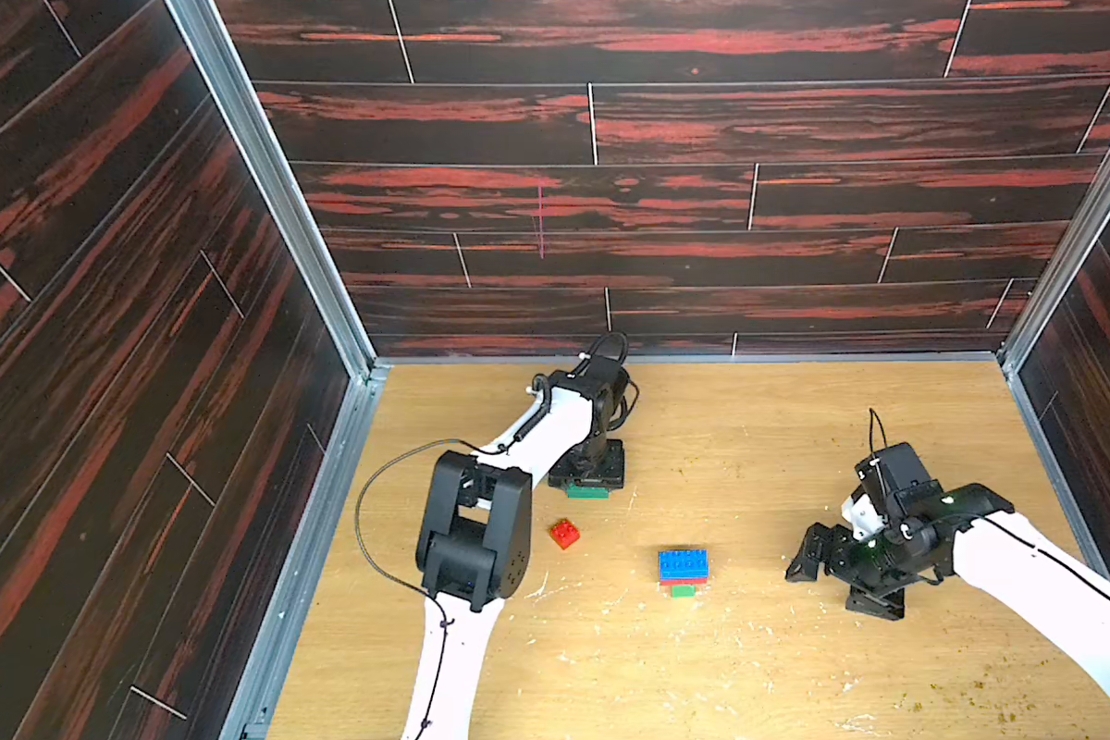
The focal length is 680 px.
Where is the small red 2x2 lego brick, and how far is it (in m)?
(561, 531), 0.985 m
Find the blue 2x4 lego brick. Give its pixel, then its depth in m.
(675, 564), 0.890 m
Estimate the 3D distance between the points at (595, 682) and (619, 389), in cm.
38.2
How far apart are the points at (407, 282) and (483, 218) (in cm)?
20.7
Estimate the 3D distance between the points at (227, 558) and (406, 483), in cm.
26.2
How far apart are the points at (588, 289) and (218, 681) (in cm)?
75.7
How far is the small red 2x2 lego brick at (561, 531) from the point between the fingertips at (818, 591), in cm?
37.0
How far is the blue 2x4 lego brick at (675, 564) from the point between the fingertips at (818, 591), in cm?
18.3
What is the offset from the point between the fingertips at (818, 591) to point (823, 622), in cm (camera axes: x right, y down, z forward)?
2.4, 5.9, 6.8
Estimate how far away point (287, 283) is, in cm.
102.9
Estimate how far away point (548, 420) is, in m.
0.729
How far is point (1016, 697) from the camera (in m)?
0.857
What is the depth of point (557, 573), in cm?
96.8
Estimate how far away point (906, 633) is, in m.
0.914
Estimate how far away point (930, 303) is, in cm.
117.4
